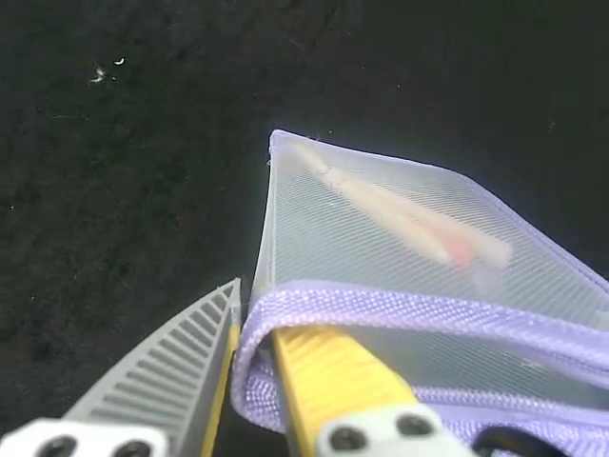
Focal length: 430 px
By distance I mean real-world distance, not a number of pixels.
**What's the distance between pixel <175, 161> and pixel <343, 370>?**
21.8 cm

**Of pixel <175, 161> and pixel <343, 370>, which has the smaller depth?**
Pixel <343, 370>

**Could you work out the distance between pixel <18, 195> and pixel <172, 358>?**
22.4 cm

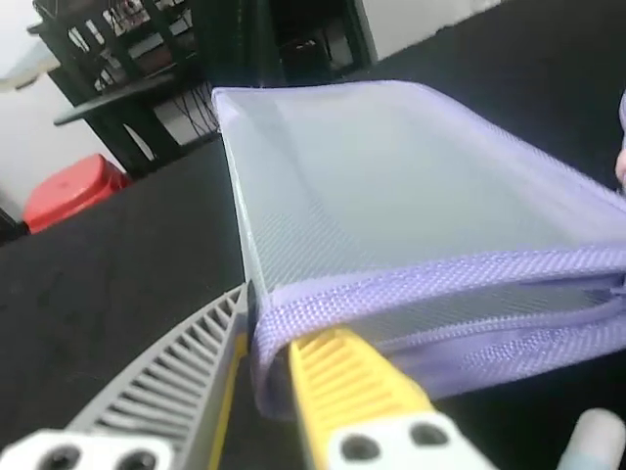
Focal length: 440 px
**What's the distance between pixel <159, 363> and pixel <17, 266>?**
38.3 cm

**Of pixel <59, 396> and pixel <179, 443>, which has the smaller depth?**
Pixel <179, 443>

**Could you work out the distance between pixel <53, 366> and pixel <605, 173>?**
32.4 cm

